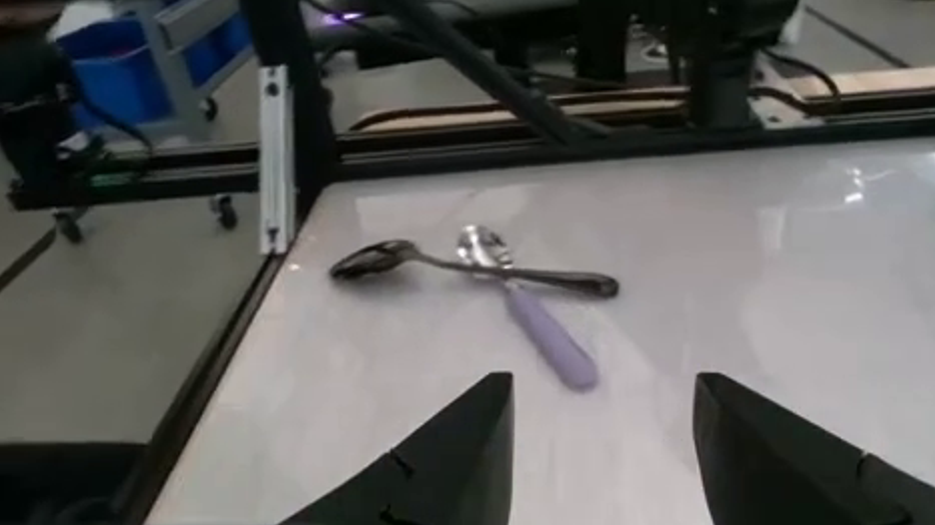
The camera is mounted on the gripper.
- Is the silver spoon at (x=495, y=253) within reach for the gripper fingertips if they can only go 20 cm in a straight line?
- no
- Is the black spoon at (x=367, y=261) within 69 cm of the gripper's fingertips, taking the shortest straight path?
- yes
